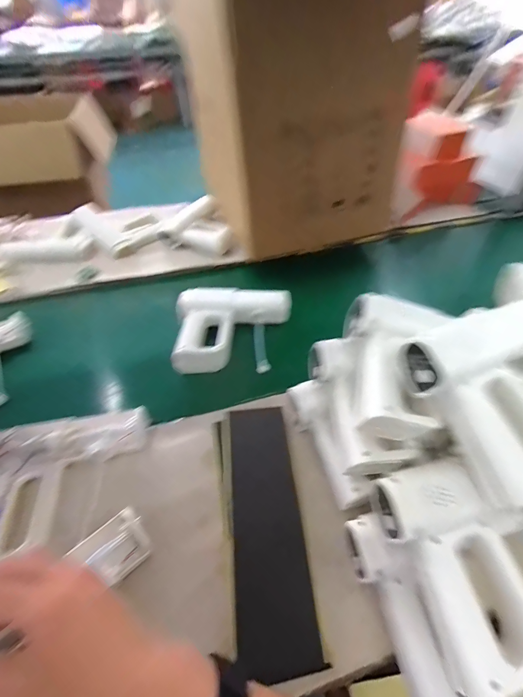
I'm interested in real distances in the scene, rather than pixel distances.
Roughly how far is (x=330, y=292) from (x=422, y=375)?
2.159 feet

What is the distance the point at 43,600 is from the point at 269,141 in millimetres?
711

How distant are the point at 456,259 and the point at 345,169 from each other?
601mm

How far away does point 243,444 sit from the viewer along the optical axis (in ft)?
2.112

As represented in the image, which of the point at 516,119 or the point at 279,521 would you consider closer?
the point at 279,521

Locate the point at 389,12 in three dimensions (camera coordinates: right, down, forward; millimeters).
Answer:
(222, -579, 582)

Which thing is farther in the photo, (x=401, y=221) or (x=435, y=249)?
(x=435, y=249)

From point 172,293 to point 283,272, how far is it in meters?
0.286

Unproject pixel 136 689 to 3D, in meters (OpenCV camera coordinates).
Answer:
(-0.074, 0.201, 0.198)

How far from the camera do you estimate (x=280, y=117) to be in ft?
2.054

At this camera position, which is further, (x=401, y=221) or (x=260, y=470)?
(x=401, y=221)

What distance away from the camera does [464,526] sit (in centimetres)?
34.1

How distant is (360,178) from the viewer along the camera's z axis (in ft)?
2.440

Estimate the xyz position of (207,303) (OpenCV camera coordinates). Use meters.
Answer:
(-0.105, -0.088, 0.659)

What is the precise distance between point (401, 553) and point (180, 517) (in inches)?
10.58

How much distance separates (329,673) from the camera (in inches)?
13.46

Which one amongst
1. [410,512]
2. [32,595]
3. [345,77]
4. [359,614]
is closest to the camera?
[32,595]

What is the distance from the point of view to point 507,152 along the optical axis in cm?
112.9

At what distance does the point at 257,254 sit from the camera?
79.7 centimetres

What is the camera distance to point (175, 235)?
867mm

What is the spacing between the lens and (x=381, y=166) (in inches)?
29.05

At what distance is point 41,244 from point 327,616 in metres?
0.967

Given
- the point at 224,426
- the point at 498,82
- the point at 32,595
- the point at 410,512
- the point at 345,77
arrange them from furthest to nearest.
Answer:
the point at 498,82
the point at 345,77
the point at 224,426
the point at 410,512
the point at 32,595
